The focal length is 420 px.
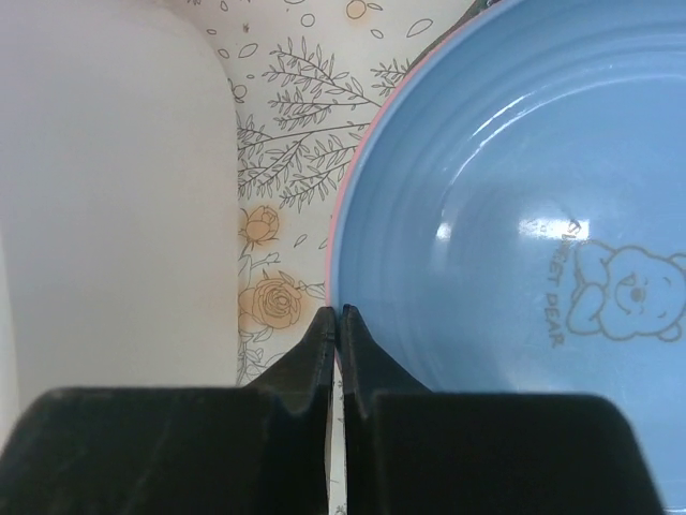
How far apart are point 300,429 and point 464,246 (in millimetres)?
128

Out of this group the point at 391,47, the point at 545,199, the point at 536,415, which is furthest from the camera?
the point at 391,47

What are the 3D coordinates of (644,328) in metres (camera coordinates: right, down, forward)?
(0.109, 0.024, 0.151)

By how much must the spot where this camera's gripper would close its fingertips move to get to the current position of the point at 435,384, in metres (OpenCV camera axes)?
(0.037, 0.028, 0.014)

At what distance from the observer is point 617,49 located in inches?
5.12

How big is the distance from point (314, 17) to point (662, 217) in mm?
160

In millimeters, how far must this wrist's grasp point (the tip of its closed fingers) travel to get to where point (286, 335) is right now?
72

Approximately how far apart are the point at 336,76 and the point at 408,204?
0.251 ft

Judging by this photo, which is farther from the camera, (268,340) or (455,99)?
(268,340)

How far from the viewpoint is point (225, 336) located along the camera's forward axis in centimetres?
19.4

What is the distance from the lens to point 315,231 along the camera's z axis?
7.92 inches

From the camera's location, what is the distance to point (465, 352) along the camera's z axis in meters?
0.164

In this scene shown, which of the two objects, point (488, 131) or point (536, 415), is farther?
point (488, 131)

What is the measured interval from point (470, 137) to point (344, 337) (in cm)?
8.5

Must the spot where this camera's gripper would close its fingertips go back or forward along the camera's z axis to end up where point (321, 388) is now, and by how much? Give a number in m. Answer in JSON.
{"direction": "back", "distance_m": 0.071}

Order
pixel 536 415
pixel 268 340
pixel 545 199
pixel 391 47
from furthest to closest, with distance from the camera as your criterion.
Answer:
pixel 268 340
pixel 391 47
pixel 545 199
pixel 536 415

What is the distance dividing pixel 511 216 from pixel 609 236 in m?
0.034

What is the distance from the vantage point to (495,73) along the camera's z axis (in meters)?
0.133

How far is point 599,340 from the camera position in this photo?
15.4 centimetres

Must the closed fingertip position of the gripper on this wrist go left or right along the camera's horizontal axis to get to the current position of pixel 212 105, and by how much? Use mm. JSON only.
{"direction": "left", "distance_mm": 53}

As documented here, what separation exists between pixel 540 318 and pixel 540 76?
0.279 feet

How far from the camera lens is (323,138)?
19.4 cm

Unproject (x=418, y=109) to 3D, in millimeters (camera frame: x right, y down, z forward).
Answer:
(24, -49, 134)

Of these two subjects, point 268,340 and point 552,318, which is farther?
point 268,340

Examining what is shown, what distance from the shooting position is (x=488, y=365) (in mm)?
162

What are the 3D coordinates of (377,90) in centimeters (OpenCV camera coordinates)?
(1.5, -7.5, 18.4)

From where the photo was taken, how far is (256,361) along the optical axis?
0.723 feet
